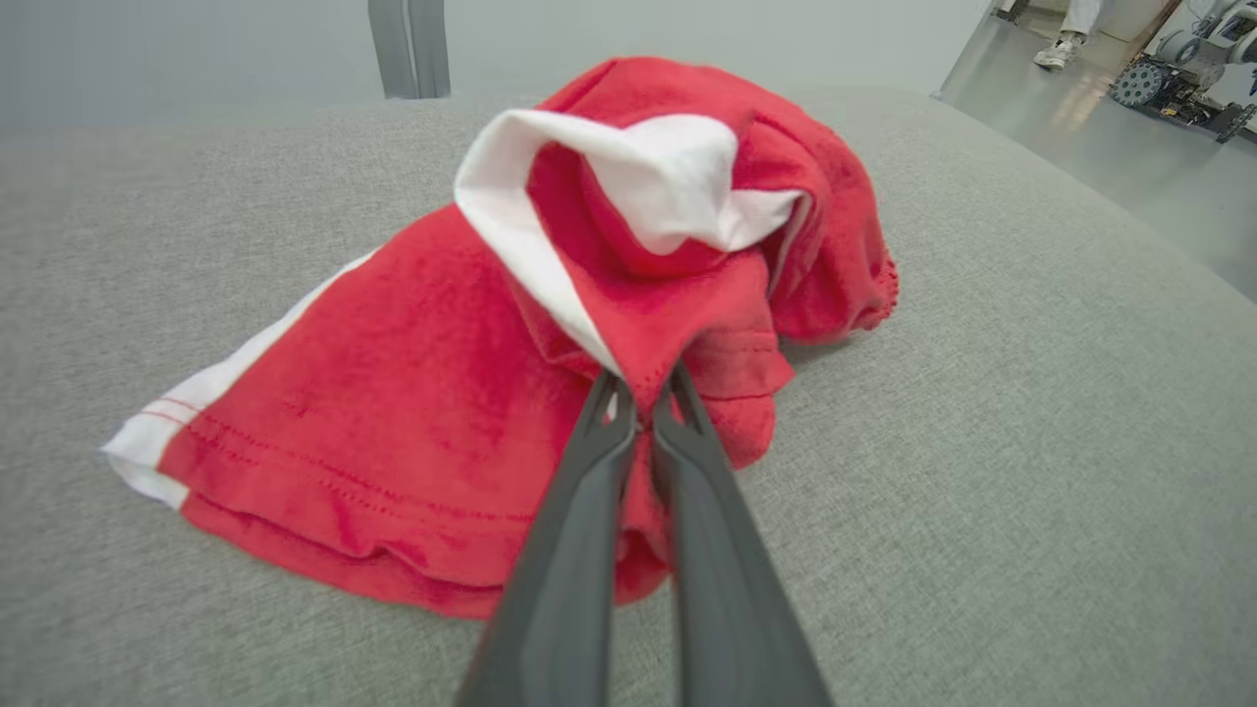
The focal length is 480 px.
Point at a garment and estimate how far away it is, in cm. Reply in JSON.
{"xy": [652, 237], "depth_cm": 10.6}
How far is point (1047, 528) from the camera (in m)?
0.167
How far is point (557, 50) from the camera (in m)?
0.602
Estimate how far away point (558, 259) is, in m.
0.103
